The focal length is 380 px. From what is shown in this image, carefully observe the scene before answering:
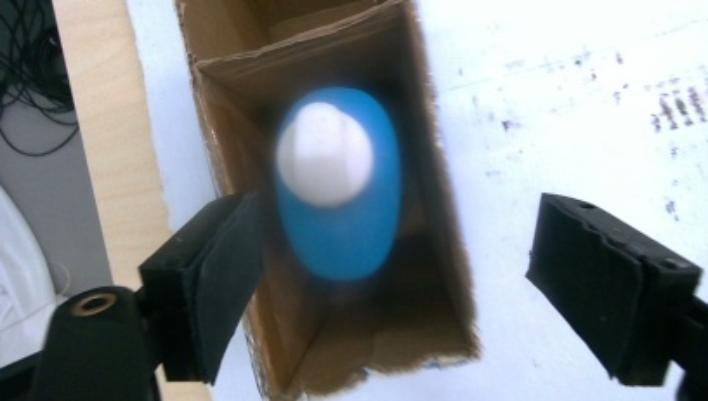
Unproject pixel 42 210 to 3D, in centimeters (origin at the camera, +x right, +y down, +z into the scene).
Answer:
(-91.5, 3.1, 111.2)

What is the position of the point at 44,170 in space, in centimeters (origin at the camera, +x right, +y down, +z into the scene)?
(-90.9, -8.7, 111.1)

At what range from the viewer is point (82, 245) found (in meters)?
1.092

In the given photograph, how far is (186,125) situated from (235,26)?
0.146 m

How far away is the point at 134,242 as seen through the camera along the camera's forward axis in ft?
1.197

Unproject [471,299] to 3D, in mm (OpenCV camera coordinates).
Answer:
(47, 40, 151)

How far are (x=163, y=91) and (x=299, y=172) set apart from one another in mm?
291

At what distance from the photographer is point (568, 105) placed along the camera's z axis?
0.302 meters

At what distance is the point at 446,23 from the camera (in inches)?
12.37

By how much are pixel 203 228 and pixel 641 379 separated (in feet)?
0.302

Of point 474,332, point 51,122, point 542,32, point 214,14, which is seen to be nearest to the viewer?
point 474,332

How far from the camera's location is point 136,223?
14.32 inches

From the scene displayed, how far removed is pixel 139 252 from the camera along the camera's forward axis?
1.195 ft

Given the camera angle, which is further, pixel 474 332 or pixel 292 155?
pixel 474 332

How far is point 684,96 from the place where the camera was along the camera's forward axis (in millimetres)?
292

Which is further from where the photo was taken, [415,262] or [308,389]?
[415,262]

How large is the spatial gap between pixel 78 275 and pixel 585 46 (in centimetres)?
130.8

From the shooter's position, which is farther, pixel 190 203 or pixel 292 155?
pixel 190 203

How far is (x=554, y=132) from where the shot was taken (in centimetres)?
30.3

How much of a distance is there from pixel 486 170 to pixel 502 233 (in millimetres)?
53

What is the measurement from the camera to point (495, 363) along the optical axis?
1.010ft

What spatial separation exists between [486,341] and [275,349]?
210 millimetres

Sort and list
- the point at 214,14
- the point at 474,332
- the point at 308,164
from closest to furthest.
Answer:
the point at 308,164, the point at 474,332, the point at 214,14
